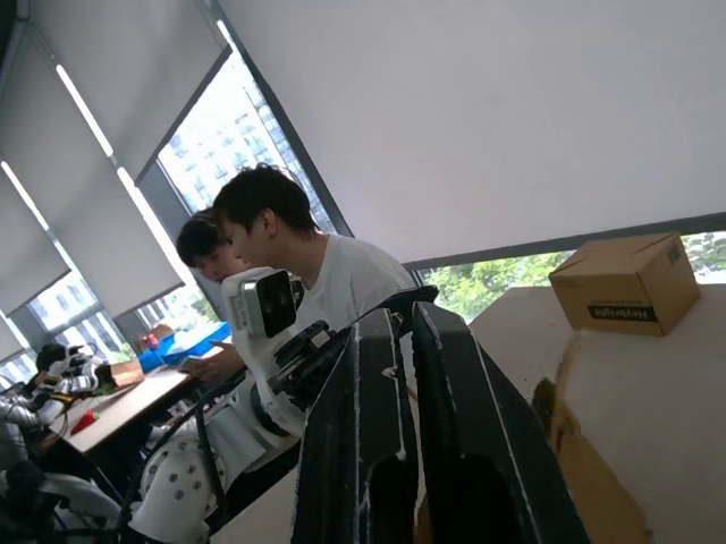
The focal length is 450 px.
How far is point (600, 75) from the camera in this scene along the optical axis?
66.5cm

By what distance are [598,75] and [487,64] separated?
0.19m

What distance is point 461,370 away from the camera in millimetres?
71

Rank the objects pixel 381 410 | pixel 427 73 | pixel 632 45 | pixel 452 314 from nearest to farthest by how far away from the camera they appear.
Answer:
pixel 381 410, pixel 452 314, pixel 632 45, pixel 427 73

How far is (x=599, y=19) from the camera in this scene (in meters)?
0.63

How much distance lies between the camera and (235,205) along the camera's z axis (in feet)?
3.03

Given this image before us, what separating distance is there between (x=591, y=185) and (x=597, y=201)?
0.03 metres

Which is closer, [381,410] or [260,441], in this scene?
[381,410]

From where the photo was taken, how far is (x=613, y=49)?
0.63 m

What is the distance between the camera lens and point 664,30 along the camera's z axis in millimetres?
581

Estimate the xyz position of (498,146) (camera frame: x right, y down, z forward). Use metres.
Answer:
(0.270, -0.240, 0.856)

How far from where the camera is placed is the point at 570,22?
0.65 meters

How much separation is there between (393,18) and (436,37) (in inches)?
4.05

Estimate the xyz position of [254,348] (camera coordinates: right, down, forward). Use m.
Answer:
(-0.075, 0.056, 0.328)

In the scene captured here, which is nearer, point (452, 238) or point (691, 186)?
point (691, 186)

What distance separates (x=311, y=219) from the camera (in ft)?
3.11

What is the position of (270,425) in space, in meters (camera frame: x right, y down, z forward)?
(-0.065, 0.114, 0.332)

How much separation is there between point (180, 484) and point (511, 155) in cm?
77.1

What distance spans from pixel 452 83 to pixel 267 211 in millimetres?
437

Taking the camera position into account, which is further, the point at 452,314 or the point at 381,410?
the point at 452,314

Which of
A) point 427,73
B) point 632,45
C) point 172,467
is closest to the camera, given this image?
point 172,467

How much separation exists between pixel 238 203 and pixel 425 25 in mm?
496

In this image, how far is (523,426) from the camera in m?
0.06
